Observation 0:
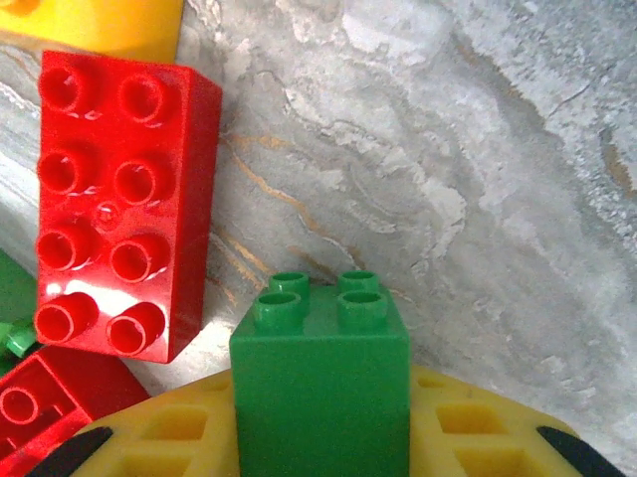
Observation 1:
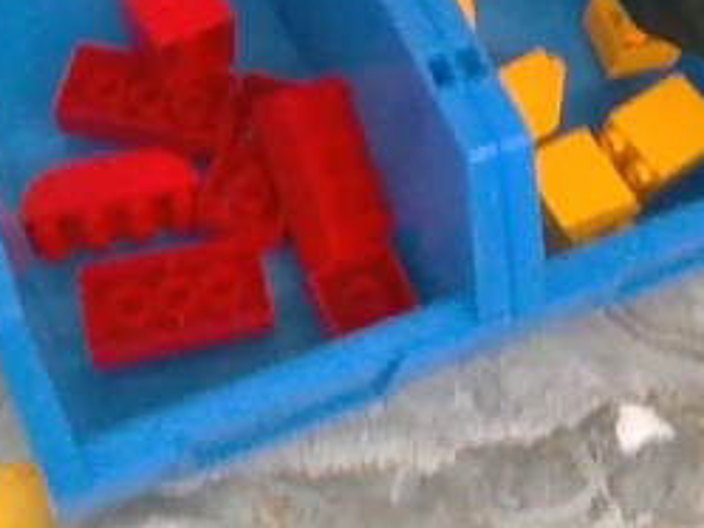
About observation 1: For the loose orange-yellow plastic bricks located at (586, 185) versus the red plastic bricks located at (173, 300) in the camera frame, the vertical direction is up.
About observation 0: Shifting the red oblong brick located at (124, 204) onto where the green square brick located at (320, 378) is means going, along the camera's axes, 41 millimeters right, 31 millimeters down and 15 millimeters back.
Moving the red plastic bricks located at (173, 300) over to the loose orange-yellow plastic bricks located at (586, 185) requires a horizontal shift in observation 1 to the right.
